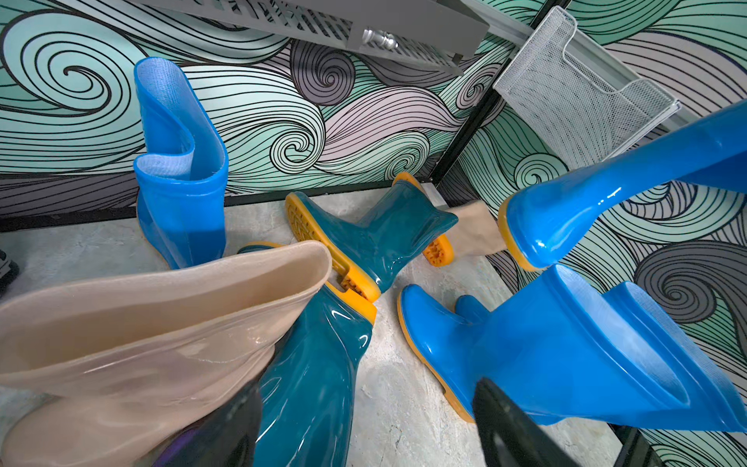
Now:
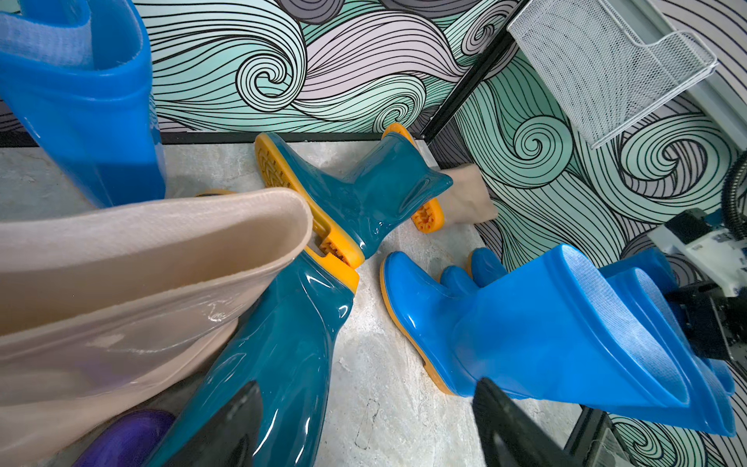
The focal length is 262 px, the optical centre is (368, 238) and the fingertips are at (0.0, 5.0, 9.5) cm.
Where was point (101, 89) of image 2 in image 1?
[198, 190]
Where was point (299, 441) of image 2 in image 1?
[328, 459]
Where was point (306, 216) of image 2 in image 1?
[327, 258]
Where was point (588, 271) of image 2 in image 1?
[581, 286]
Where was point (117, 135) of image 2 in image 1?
[202, 214]
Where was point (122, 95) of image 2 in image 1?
[210, 192]
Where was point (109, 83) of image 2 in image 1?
[203, 186]
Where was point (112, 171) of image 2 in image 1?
[196, 236]
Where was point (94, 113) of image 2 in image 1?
[191, 203]
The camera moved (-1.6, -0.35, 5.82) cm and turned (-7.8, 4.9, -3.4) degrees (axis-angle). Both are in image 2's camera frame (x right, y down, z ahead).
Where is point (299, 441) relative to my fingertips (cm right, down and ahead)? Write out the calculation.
In image 1: (328, 459)
Lens distortion: small
Corrected for the turn = (328, 459) rotated by (7.8, -4.9, 3.4) degrees = (299, 404)
Parallax in y = 404 - 441 = -37 px
Pixels from centre = 404 - 238 = 166 px
Depth = (focal length · move down - pixels from centre · move ahead) / parallax = (262 · (-0.35) - 166 · 5.82) / (-37) = (-91.7 - 966.12) / (-37) = -1057.82 / (-37) = 28.6 cm
Right of the camera ≈ -7.5 cm
Down from the camera ≈ 20.8 cm
From the fingertips = (right, down, depth) - fingertips = (-7.5, 20.8, 28.6) - (0.0, 5.0, 9.5) = (-7.5, 15.8, 19.1) cm
Is that point where the fingertips would close? no
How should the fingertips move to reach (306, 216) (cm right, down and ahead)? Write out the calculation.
In image 1: (327, 258)
Lens distortion: small
Corrected for the turn = (327, 258) rotated by (7.8, -4.9, 3.4) degrees = (304, 219)
Parallax in y = 219 - 216 = 3 px, too small to triangulate
Depth by eye ≈ 14.3 cm
Right of the camera = (x - centre x) · depth / focal length = (306 - 368) · 14.3 / 262 = -3.4 cm
Down from the camera = (y - centre y) · depth / focal length = (216 - 238) · 14.3 / 262 = -1.2 cm
From the fingertips = (right, down, depth) - fingertips = (-3.4, -1.2, 14.3) - (0.0, 5.0, 9.5) = (-3.4, -6.2, 4.8) cm
Is that point where the fingertips would close? no
